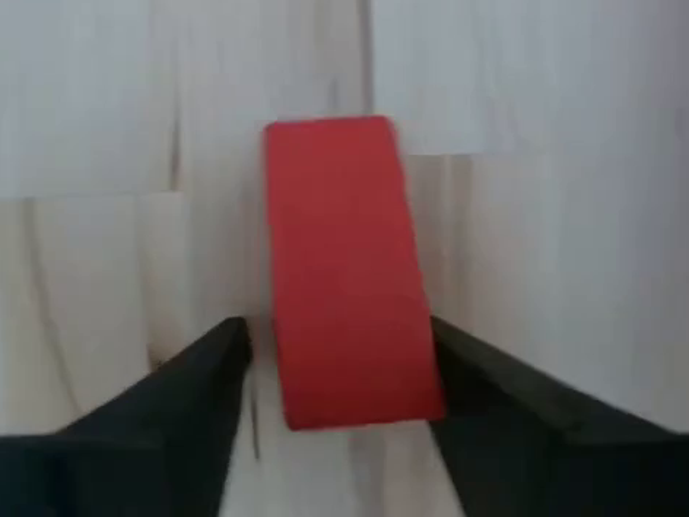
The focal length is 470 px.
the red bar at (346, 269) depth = 77mm
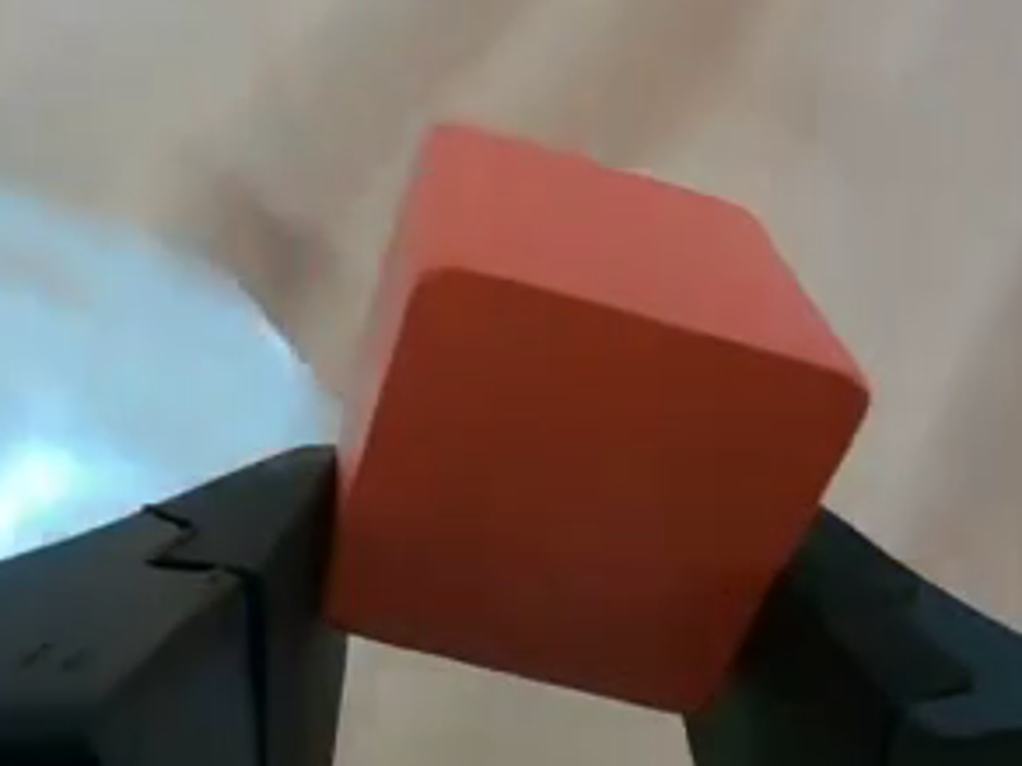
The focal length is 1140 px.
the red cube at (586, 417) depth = 73mm
